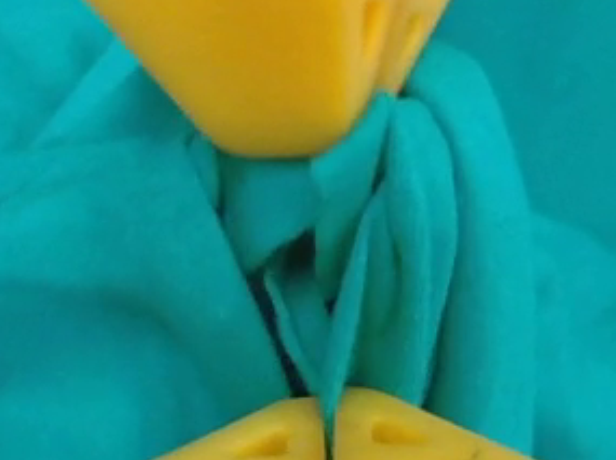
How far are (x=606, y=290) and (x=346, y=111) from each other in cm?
20.0

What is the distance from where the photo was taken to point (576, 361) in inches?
9.53

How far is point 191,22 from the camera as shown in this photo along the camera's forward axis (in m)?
0.073

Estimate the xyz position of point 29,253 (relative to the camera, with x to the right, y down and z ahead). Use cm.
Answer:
(-4.6, 0.4, 14.2)

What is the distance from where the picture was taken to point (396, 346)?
0.337ft

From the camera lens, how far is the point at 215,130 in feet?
0.290

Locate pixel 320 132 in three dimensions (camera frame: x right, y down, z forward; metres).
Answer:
(0.001, -0.010, 0.086)

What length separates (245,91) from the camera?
81mm

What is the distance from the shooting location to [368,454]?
7.9 cm

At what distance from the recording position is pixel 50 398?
149mm

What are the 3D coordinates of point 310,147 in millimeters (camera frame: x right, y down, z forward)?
(0, -9, 89)

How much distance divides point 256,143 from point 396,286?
25 mm

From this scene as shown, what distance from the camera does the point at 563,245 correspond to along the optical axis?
263 mm

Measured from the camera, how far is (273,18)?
2.80 inches
